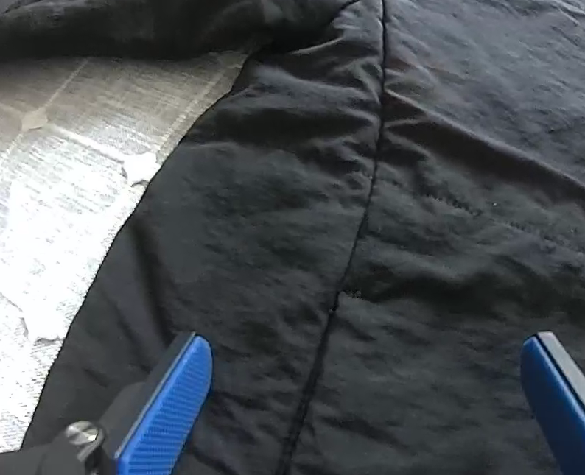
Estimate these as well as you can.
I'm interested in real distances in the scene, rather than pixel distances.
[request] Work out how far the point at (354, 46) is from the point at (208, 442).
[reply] around 15.5 centimeters
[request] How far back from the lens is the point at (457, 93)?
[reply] around 16.8 centimeters
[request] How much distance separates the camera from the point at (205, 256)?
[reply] around 14.7 centimeters
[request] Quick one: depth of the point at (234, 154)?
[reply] around 16.2 centimeters
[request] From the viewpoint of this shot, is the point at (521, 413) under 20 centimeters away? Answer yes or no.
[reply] yes
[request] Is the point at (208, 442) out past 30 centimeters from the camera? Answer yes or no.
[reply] no
